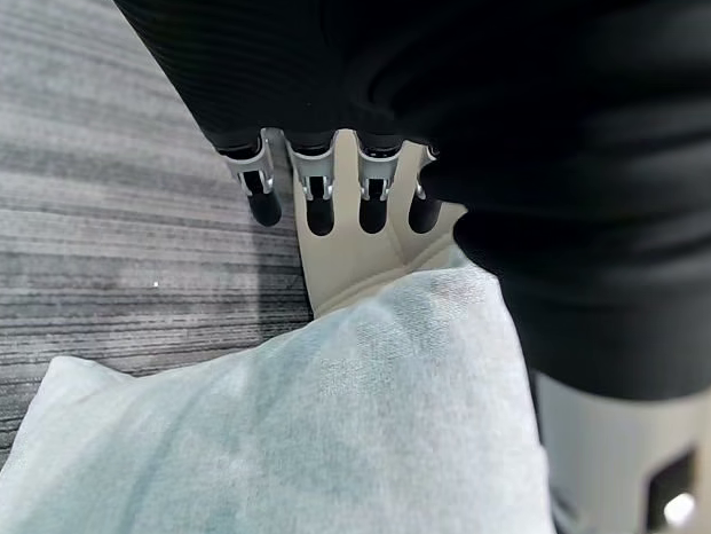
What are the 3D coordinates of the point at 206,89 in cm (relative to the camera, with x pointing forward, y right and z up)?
(8.9, -3.5, 4.2)

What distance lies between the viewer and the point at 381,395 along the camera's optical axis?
134mm

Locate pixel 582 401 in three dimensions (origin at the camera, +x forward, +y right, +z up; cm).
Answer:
(6.1, 4.0, -2.4)

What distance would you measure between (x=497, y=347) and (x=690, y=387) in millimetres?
86

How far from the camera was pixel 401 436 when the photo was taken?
122 millimetres

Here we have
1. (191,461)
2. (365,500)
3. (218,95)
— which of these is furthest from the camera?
(191,461)

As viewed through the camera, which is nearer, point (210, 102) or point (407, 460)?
point (210, 102)

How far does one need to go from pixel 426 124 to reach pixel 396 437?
10.2 cm

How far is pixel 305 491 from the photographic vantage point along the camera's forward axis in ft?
0.391

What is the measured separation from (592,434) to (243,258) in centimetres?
47.5

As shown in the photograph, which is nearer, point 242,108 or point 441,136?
point 441,136

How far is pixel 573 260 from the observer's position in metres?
0.053

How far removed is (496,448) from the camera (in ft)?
0.381

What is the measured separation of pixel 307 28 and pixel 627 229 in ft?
0.207

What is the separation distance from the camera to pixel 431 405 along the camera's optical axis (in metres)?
0.126

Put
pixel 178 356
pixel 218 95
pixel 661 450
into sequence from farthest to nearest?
pixel 178 356 > pixel 218 95 > pixel 661 450

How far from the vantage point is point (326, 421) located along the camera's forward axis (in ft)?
0.444

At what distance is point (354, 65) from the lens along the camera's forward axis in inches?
2.70

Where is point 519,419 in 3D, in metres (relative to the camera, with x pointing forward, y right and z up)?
(0.123, 0.058, -0.054)

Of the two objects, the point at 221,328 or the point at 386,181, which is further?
the point at 221,328

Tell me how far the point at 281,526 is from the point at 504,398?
8.8 centimetres

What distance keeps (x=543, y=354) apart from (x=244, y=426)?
0.426 ft

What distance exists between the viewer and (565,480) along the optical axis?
0.068 m
